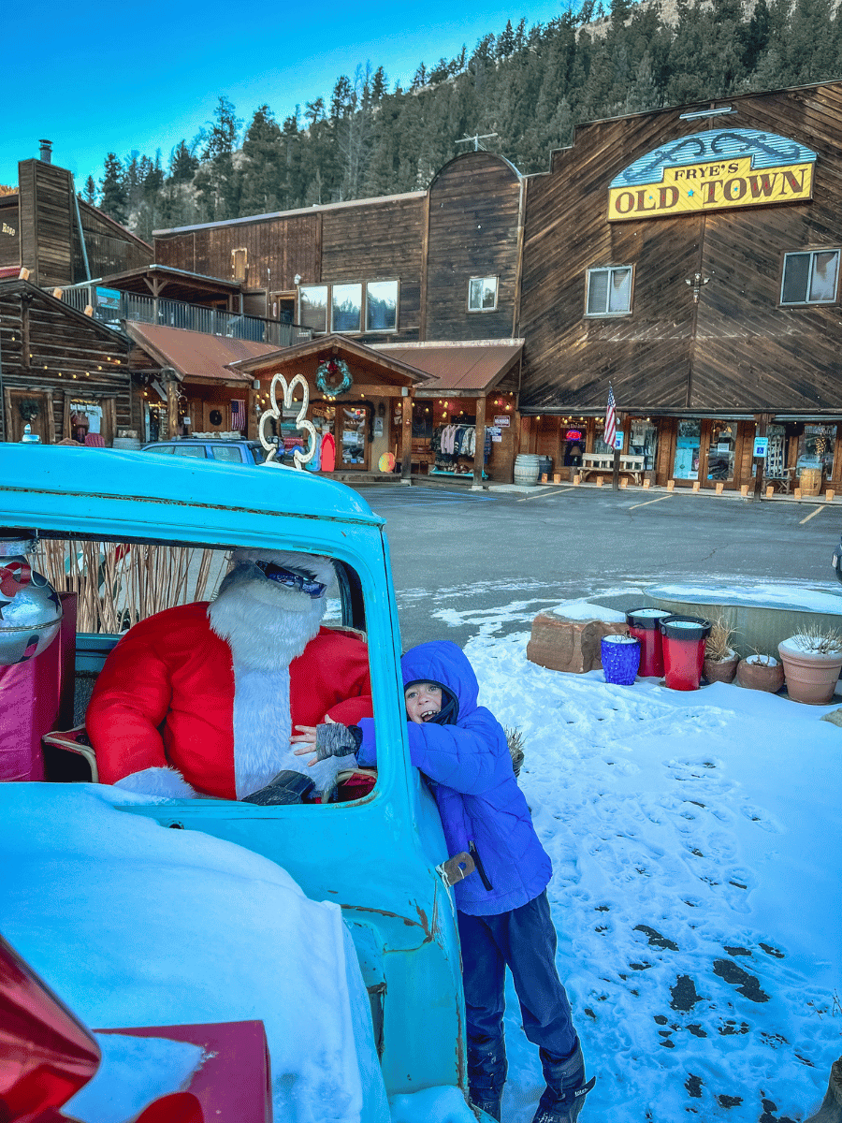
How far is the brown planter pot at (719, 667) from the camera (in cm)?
591.4
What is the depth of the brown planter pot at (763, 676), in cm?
566.0
